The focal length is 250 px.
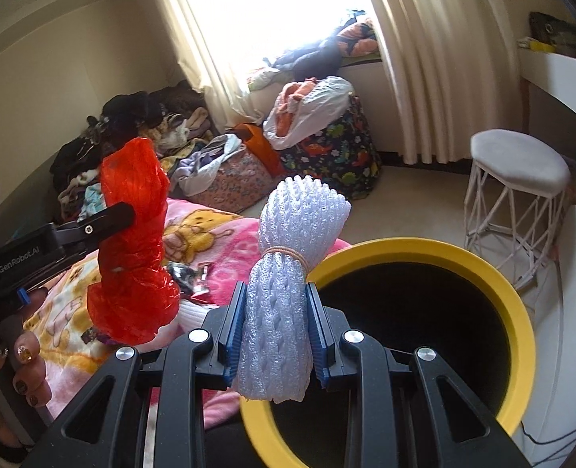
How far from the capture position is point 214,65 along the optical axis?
53.85 inches

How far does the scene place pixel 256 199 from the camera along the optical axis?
5.139ft

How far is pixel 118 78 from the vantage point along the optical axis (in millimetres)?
1688

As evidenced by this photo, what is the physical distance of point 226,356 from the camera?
0.073 m

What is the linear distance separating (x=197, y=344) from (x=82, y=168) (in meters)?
1.950

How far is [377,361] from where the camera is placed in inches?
2.59

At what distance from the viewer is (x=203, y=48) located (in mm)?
1296

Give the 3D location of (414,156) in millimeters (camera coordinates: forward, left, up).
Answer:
(1085, -646, 390)

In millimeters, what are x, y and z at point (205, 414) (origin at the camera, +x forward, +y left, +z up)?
(195, 83, -190)

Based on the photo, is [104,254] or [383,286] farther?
[383,286]

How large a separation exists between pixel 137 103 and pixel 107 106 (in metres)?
0.317

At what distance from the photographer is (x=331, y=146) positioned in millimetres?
1058

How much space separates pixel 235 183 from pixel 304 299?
4.637 feet

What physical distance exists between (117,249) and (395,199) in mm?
1220

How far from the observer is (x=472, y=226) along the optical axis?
2.555 ft

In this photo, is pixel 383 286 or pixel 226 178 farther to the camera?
pixel 226 178

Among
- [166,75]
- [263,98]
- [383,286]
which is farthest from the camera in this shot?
[166,75]

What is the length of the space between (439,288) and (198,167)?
1373 millimetres

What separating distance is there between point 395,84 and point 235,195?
3.607 feet

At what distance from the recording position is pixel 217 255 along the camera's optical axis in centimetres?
39.9

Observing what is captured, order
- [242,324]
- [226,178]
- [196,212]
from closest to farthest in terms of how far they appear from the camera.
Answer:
[242,324], [196,212], [226,178]

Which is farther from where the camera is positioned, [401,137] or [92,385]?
[401,137]

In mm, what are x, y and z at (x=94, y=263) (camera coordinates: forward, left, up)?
(563, 578, -93)
